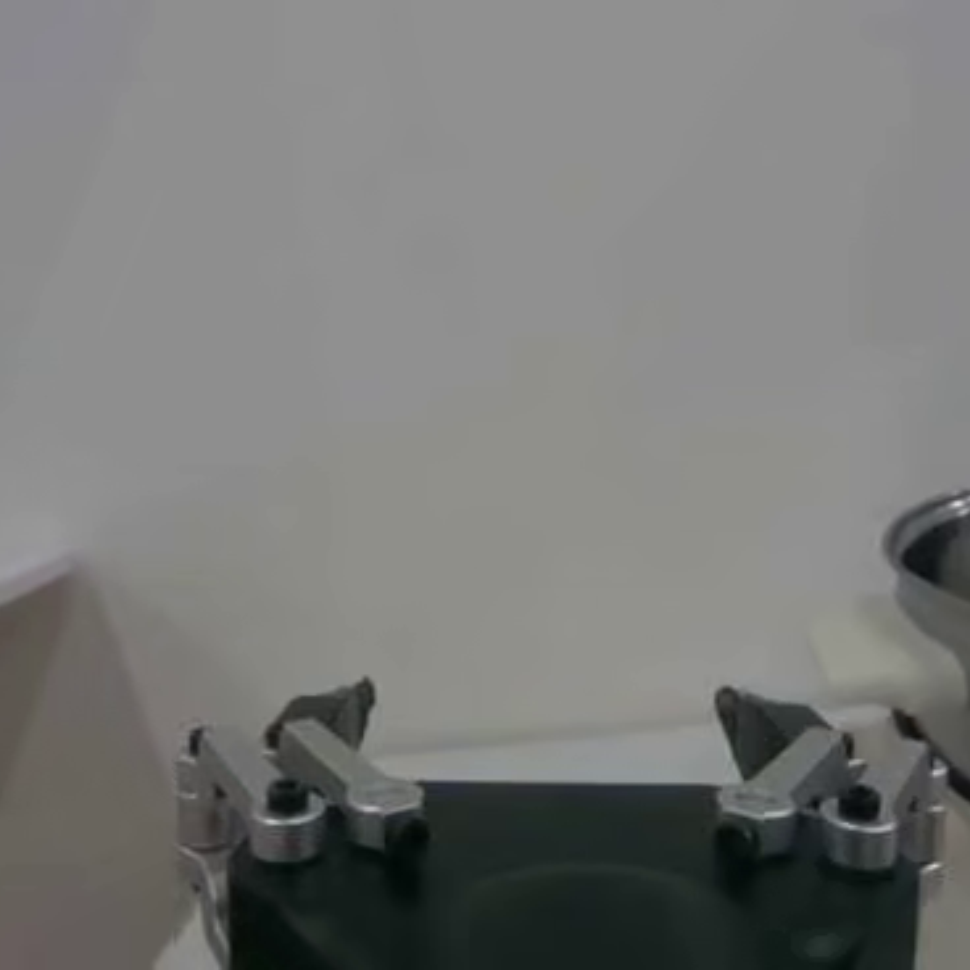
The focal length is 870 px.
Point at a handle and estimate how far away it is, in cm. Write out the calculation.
Location: (889, 668)
Endpoints: (815, 653), (952, 653)
Apparent size = 952 - 815 = 137 px
Physical size: about 4.8 cm
Depth = focal length * physical size / apparent size = 870 * 4.8 / 137 = 30.5 cm
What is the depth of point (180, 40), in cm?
66.5
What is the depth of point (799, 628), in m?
0.678
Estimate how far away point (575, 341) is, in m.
0.662
